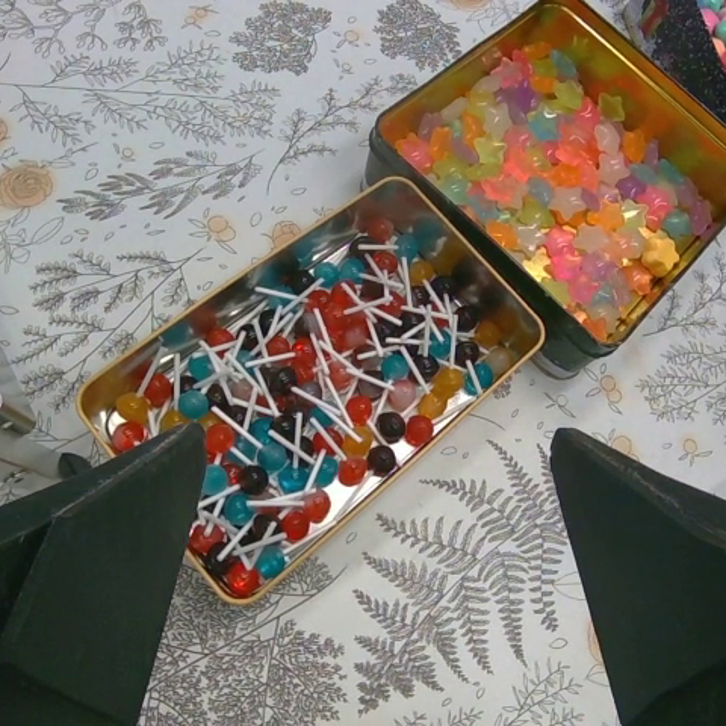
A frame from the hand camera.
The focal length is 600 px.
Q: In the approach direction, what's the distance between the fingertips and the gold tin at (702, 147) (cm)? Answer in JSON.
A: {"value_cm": 25.3}
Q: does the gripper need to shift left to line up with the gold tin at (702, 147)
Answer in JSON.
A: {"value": false}
